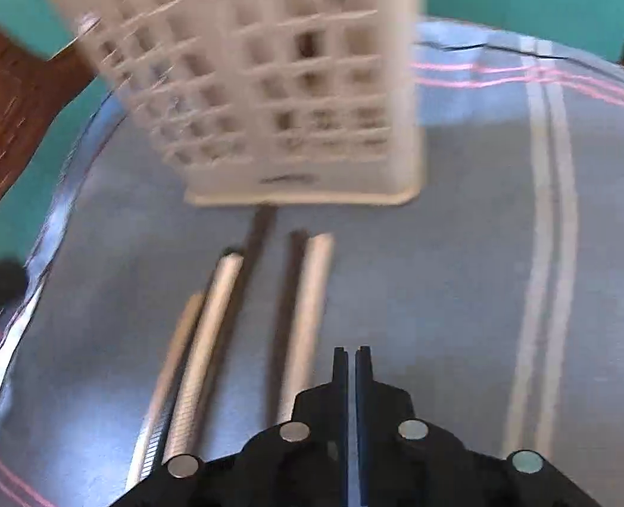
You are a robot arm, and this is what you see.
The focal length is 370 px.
(1) Which has the larger distance to the camera, the spot at pixel x=230, y=355 or the spot at pixel x=119, y=283?
Solution: Farther: the spot at pixel x=119, y=283
(2) How far from the spot at pixel x=189, y=137 is the spot at pixel x=230, y=355? (Unit: inches)
Solution: Roughly 4 inches.
(3) What distance separates the spot at pixel x=202, y=344 from the camera? (Unit: inches)
Solution: 7 inches.
(4) which one closer to camera, the spot at pixel x=445, y=96 or the spot at pixel x=189, y=137?
Solution: The spot at pixel x=189, y=137 is closer to the camera.
(5) What's the distance to the spot at pixel x=430, y=165 from the camera position? (Unit: inches)
Solution: About 8 inches.
(6) Find the distance between the spot at pixel x=548, y=90 and the camera. (Unit: inches)
Solution: Around 7 inches.
